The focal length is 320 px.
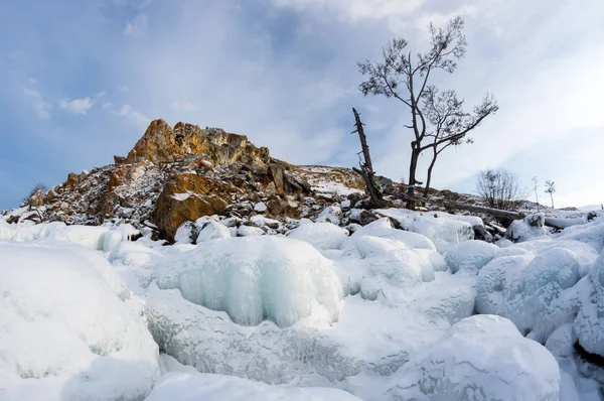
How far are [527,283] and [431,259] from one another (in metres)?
1.71

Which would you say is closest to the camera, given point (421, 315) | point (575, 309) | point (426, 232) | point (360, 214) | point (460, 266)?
point (575, 309)

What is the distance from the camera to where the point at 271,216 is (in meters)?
12.0

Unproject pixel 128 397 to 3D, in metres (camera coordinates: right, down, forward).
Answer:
(-1.35, 1.53, 2.47)

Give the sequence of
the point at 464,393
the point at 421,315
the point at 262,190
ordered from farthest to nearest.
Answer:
the point at 262,190 > the point at 421,315 > the point at 464,393

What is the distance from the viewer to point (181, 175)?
44.0ft

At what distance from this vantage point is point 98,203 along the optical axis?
1878 cm

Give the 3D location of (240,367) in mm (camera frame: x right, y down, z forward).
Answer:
(-718, 1932, 3686)

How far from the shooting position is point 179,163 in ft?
67.7

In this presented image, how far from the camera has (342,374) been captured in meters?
3.66

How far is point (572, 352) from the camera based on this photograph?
3402 mm

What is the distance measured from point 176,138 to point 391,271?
25621mm

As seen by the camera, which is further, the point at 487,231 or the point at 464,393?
the point at 487,231

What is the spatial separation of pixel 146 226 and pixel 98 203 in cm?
951

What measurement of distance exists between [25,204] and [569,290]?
26.9 m

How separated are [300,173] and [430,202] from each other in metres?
27.0

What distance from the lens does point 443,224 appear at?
27.2ft

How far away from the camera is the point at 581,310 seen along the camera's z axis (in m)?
3.49

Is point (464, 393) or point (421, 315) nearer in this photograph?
point (464, 393)

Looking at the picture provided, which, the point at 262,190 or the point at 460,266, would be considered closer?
the point at 460,266

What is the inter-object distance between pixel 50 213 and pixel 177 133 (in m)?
12.0

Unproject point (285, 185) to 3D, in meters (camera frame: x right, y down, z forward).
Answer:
(-1.00, -0.88, 19.06)

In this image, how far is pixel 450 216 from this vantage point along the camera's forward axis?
380 inches
